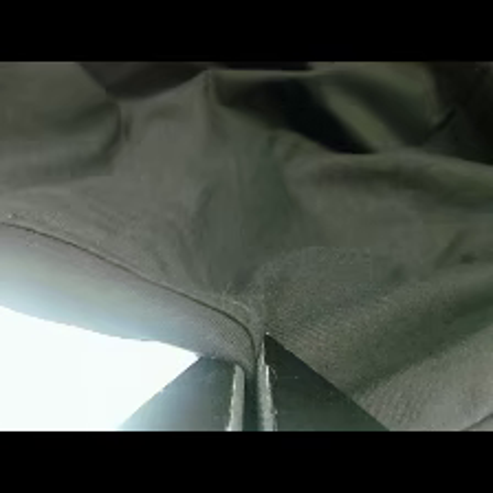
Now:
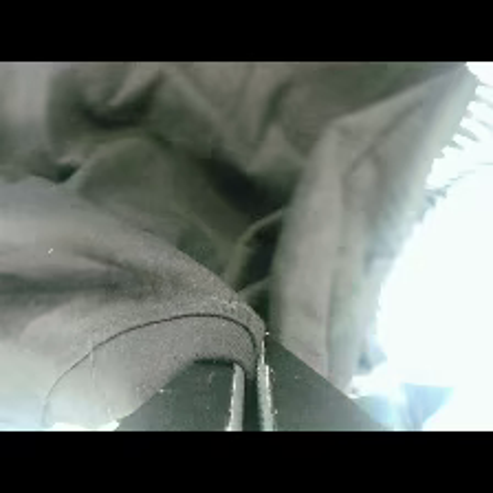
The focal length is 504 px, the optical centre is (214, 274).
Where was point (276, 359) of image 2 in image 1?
on the gripper
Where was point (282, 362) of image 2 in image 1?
on the gripper
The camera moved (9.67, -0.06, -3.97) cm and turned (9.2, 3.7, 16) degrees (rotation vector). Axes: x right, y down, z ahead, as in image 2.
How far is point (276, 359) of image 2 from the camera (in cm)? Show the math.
In image 1: it moves with the camera, so can't triangulate
Depth ≈ 13.9 cm
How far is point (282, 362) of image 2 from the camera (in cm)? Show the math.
In image 1: it moves with the camera, so can't triangulate
Depth ≈ 13.6 cm
